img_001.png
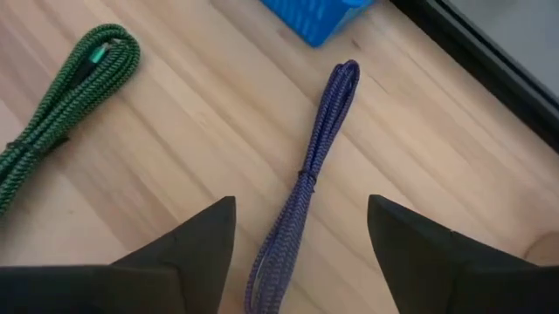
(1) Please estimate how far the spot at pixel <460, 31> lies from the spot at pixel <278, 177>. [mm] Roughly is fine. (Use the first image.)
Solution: Roughly 192 mm.
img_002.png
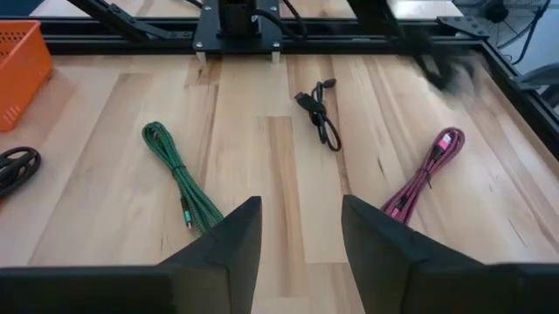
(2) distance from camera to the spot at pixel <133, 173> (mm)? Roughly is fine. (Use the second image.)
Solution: Around 291 mm.
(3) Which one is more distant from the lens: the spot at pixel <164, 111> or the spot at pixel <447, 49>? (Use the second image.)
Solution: The spot at pixel <447, 49> is deeper.
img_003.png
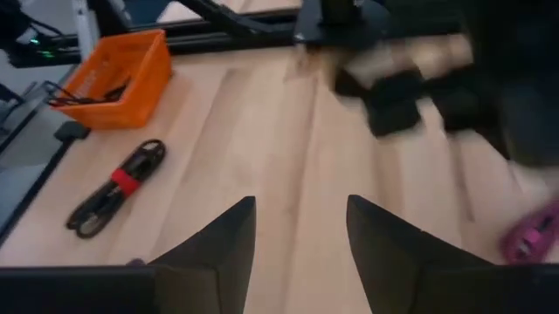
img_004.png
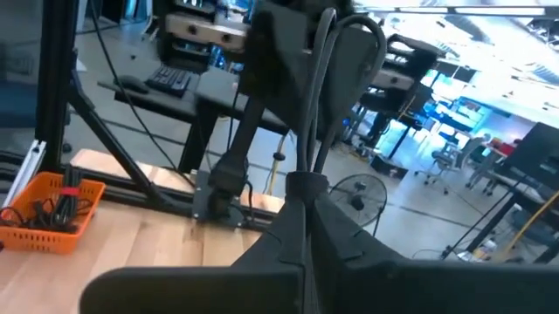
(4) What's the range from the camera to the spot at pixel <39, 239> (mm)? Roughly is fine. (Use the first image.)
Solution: 145 mm from the camera.
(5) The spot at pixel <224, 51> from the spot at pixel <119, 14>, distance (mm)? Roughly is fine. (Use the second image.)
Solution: They're about 145 mm apart.
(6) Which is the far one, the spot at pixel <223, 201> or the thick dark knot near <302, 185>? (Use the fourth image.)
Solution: My answer is the spot at pixel <223, 201>.
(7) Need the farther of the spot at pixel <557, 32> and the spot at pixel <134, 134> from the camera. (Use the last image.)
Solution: That's the spot at pixel <557, 32>.
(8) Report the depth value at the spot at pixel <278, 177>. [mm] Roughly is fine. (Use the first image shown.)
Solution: Around 181 mm.
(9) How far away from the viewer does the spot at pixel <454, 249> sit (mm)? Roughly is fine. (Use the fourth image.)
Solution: 2905 mm or so.
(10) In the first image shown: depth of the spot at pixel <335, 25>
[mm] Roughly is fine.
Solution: That's 183 mm.
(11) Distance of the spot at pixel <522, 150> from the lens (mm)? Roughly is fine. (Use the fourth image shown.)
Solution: 2437 mm from the camera.
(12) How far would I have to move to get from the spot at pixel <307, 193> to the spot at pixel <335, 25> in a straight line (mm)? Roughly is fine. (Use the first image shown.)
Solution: About 110 mm apart.
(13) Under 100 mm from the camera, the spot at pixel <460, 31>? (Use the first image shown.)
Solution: no
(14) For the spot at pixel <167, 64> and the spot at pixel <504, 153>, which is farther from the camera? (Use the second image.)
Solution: My answer is the spot at pixel <167, 64>.
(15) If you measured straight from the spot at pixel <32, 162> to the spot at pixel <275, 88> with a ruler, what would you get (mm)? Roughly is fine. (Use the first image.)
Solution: Close to 147 mm.
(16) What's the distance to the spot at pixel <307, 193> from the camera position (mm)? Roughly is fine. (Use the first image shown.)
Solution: It's roughly 165 mm from the lens.
